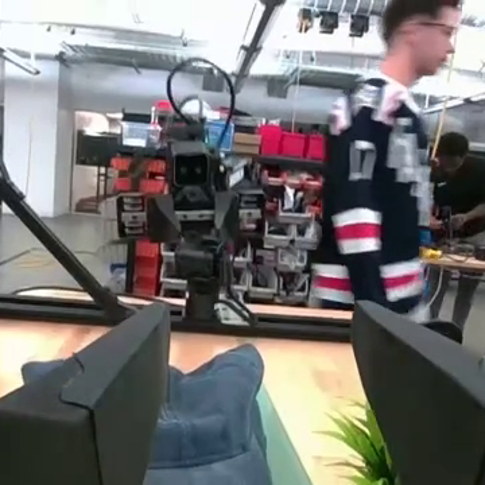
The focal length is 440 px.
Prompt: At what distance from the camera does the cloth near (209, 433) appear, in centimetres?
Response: 28.9

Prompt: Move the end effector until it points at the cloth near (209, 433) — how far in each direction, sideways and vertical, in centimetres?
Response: 1.5 left and 16.3 down

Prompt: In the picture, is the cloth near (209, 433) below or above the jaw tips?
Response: below

